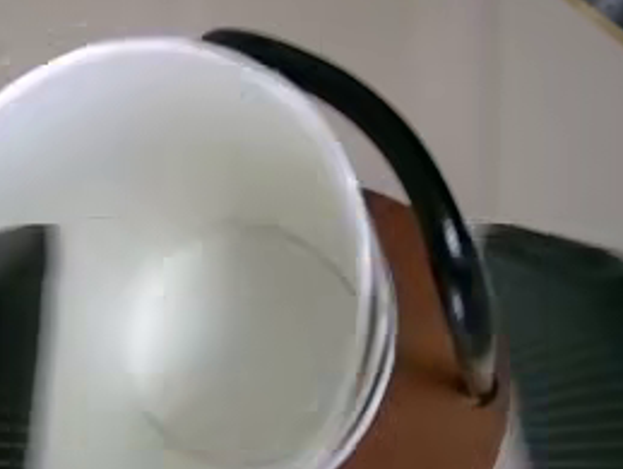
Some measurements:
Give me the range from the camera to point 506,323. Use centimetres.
10.3
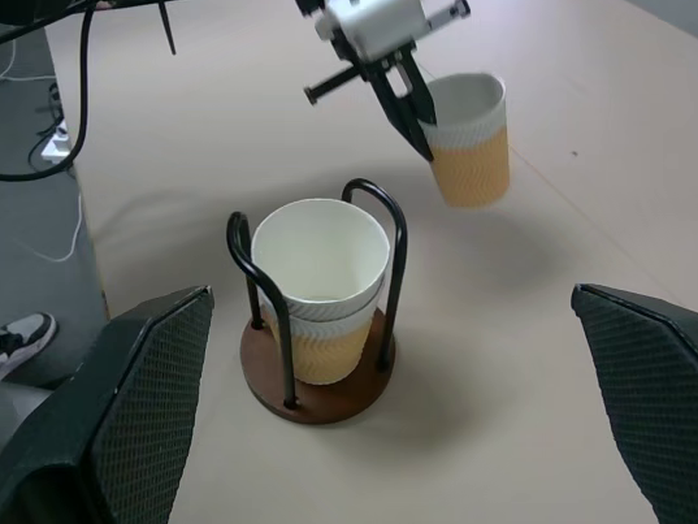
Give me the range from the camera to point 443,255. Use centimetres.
41.0
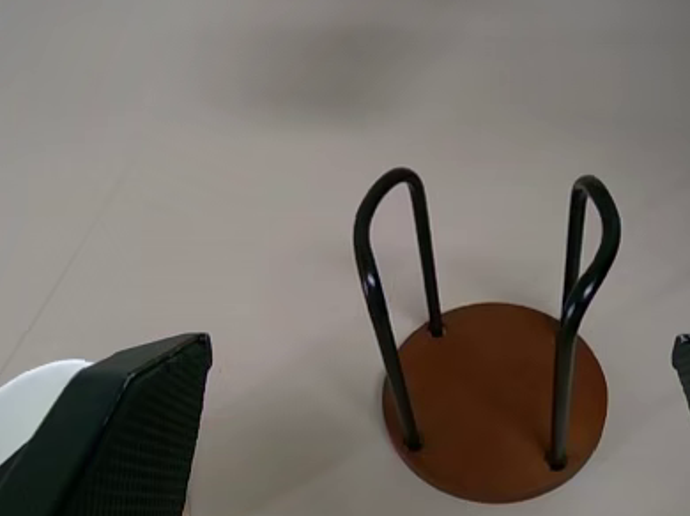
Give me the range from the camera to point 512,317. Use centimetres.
34.9
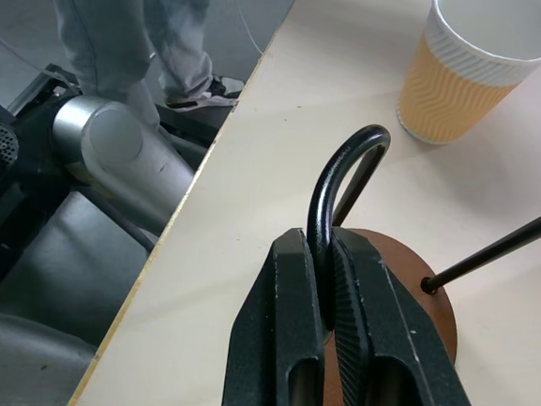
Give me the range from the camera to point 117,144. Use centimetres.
36.7
